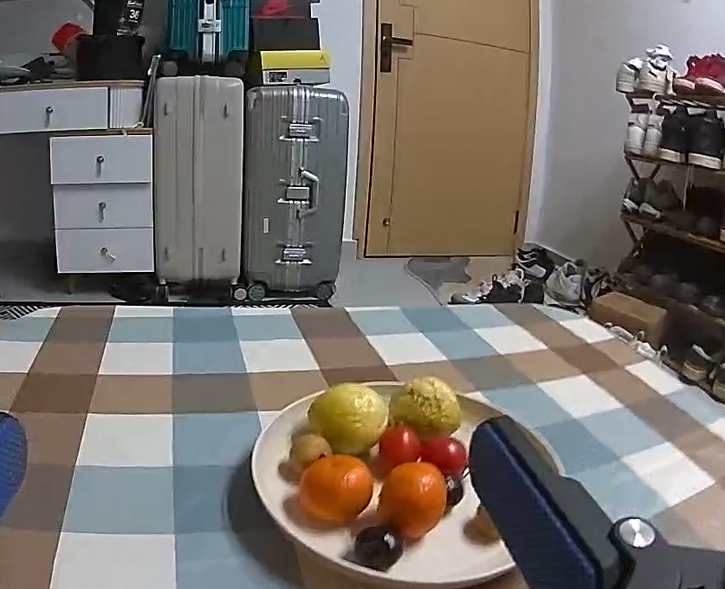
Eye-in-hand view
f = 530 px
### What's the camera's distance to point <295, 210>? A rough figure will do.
1.8 m

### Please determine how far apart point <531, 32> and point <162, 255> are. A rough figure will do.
2.1 m

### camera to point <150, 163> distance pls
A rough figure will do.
1.6 m

